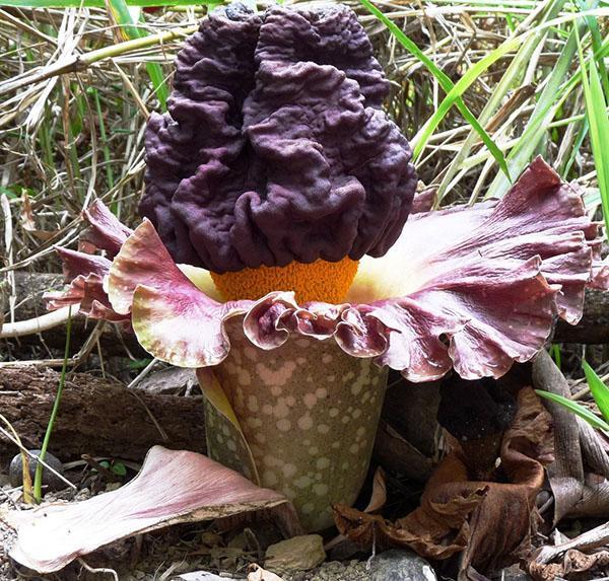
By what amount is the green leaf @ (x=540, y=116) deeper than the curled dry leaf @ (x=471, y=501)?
0.126 m

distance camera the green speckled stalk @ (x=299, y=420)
0.850 m

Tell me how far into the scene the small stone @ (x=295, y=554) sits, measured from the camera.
0.847 m

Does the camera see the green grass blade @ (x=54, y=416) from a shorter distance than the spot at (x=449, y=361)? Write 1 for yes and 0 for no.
0

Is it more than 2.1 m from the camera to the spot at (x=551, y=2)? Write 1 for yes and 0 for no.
0

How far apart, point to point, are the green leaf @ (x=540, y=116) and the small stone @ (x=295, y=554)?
0.371 m

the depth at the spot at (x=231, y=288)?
0.857 m

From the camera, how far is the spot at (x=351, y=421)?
0.870 m

